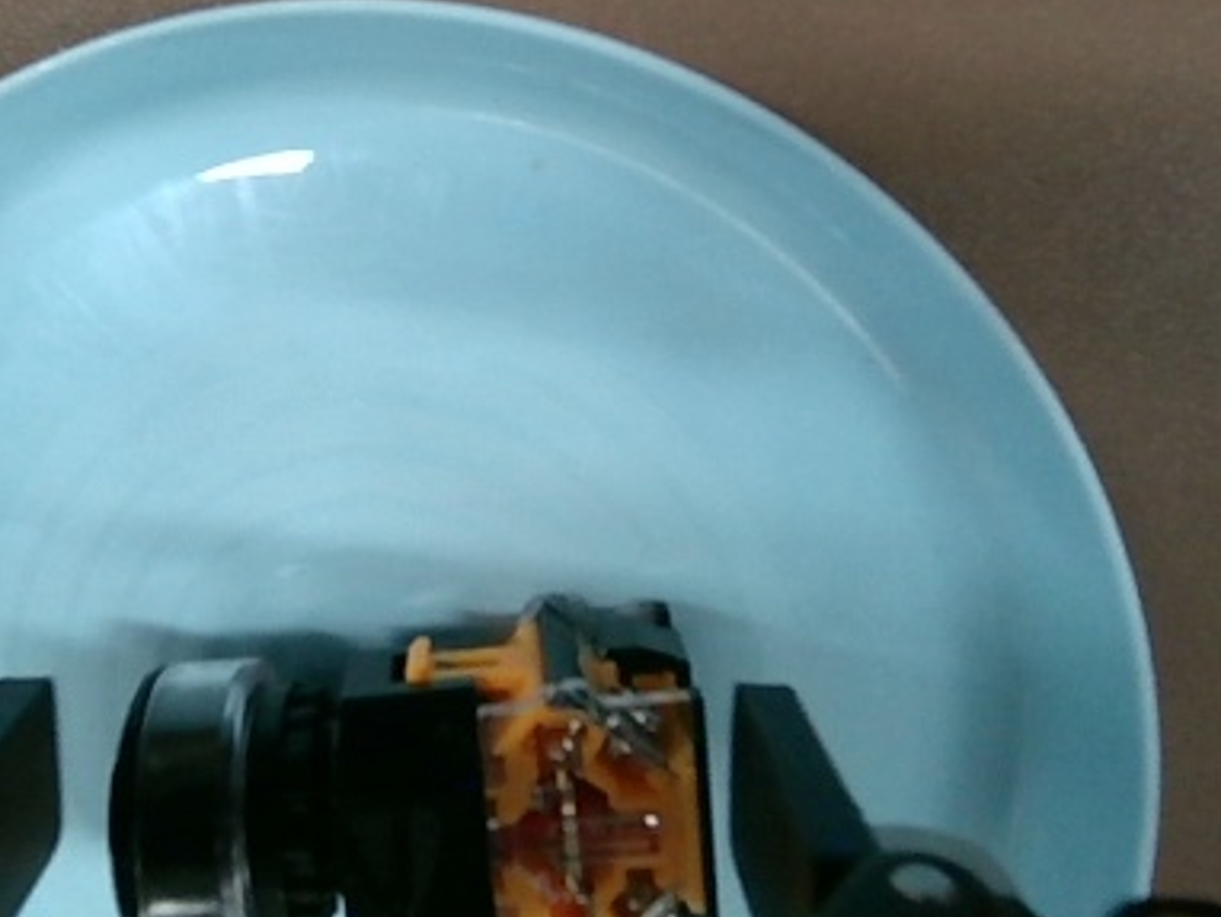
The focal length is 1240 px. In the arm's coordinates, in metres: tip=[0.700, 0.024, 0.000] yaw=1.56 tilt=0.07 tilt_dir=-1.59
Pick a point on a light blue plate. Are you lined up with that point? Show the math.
Light blue plate: pixel (401, 343)
Spot straight below the gripper: (392, 759)
Offset right in the image ≈ 0.003 m
Offset up in the image ≈ 0.057 m
Image right, in the arm's axes = (cos(yaw), sin(yaw)) = (cos(1.56), sin(1.56)) = (0.011, 1.000)
Image up, in the arm's axes = (-sin(yaw), cos(yaw)) = (-1.000, 0.011)
Move = offset right · image right + offset up · image up = 0.003 · (0.011, 1.000) + 0.057 · (-1.000, 0.011) = (-0.057, 0.004) m
Target = tip + move = (0.700, 0.024) + (-0.057, 0.004) = (0.643, 0.028) m
Distance to move = √((-0.057)² + 0.004²) = 0.057 m
Lined up (within 0.02 m)? 0.057 ≥ 0.02, so no
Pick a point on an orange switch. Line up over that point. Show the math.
Orange switch: pixel (461, 829)
Spot straight below the gripper: (392, 759)
Offset right in the image ≈ 0.012 m
Offset up in the image ≈ 0.005 m (measured parallel to the ground, though from here the point appears below the landing spot)
Image right, in the arm's axes = (cos(yaw), sin(yaw)) = (cos(1.56), sin(1.56)) = (0.011, 1.000)
Image up, in the arm's axes = (-sin(yaw), cos(yaw)) = (-1.000, 0.011)
Move = offset right · image right + offset up · image up = 0.012 · (0.011, 1.000) + 0.005 · (-1.000, 0.011) = (-0.005, 0.012) m
Target = tip + move = (0.700, 0.024) + (-0.005, 0.012) = (0.695, 0.036) m
Distance to move = √((-0.005)² + 0.012²) = 0.013 m
Lined up before the move (within 0.02 m)? 0.013 < 0.02, so yes
